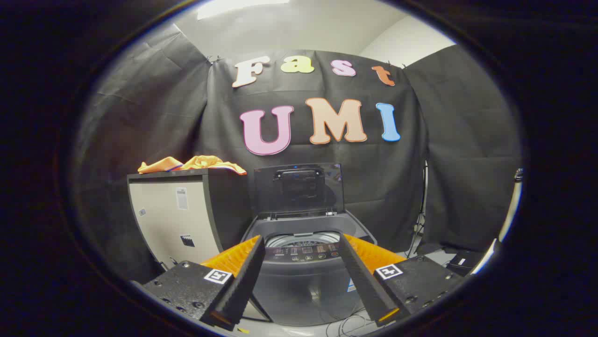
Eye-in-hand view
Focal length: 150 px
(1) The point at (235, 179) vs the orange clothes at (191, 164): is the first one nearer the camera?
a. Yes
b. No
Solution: b. No
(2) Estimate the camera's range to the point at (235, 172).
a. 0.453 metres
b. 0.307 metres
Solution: a. 0.453 metres
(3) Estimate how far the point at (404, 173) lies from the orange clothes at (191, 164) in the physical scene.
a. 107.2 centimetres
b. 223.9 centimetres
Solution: a. 107.2 centimetres
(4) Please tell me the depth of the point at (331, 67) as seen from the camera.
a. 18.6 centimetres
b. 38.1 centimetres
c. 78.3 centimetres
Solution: c. 78.3 centimetres
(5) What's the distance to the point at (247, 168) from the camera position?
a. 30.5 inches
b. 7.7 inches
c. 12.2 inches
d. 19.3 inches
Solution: a. 30.5 inches
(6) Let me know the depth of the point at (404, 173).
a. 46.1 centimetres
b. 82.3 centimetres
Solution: b. 82.3 centimetres
